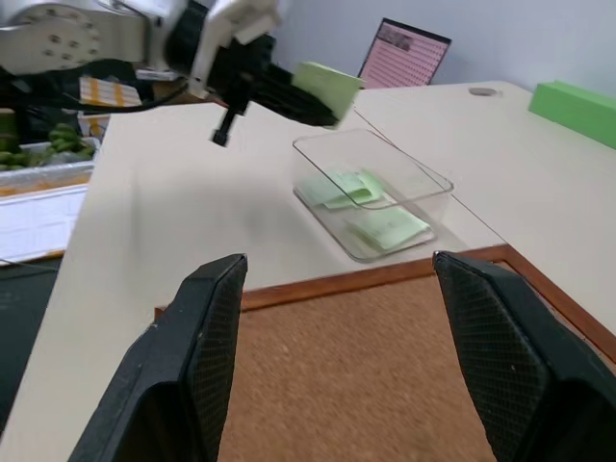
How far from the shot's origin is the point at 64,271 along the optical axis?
0.30 m

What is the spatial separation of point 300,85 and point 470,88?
579 mm

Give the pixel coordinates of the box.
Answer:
[374,192]

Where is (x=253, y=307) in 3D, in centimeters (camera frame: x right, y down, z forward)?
(-3.3, 5.2, 25.8)

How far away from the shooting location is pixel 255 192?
0.41 m

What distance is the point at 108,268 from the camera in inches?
12.08

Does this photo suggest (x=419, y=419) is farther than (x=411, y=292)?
No

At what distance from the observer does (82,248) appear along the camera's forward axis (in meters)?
0.33

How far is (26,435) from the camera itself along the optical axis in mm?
199

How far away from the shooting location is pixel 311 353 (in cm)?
23.0

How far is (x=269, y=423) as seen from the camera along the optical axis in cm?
19.6

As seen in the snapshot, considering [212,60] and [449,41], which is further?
[449,41]

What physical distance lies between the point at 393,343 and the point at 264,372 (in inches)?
3.23

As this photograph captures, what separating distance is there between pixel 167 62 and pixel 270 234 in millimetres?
163

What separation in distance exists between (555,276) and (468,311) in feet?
0.92

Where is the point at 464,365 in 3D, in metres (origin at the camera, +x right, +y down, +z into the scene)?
(0.037, 0.030, 0.085)

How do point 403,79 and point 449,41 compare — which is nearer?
point 449,41

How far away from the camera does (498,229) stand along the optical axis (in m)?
0.36
